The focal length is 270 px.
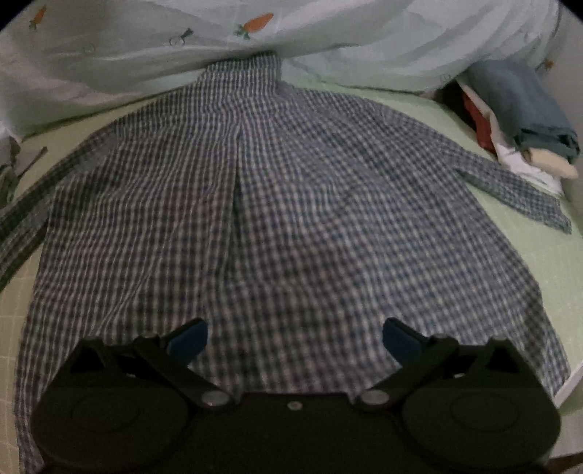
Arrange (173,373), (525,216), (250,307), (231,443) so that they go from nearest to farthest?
(231,443) < (173,373) < (250,307) < (525,216)

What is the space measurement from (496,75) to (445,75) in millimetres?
135

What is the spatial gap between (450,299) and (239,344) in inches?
7.24

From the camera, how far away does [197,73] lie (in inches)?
16.30

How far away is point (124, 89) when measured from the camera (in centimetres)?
38.2

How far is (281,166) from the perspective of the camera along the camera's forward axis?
0.288 metres

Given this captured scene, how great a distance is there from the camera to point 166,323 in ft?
0.571

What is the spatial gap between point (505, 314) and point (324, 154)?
0.277 m

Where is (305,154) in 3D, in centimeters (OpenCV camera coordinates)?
(0.9, -11.6, 30.7)

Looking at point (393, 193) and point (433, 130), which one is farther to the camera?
point (433, 130)

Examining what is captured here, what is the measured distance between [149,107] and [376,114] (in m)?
0.372

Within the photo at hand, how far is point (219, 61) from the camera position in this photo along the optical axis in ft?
1.357

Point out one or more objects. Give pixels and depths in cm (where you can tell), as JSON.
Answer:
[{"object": "checked shirt", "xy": [276, 204], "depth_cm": 24.8}, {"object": "green checked bedsheet", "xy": [539, 255]}, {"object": "green bed", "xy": [510, 233], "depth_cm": 29.4}, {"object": "carrot-print quilt", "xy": [328, 39], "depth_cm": 40.6}]

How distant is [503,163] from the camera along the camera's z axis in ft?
1.317

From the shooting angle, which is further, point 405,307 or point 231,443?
point 405,307

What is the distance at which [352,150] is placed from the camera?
12.71 inches

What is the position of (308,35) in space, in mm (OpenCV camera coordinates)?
(20, -408, 390)

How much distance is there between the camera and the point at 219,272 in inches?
7.90
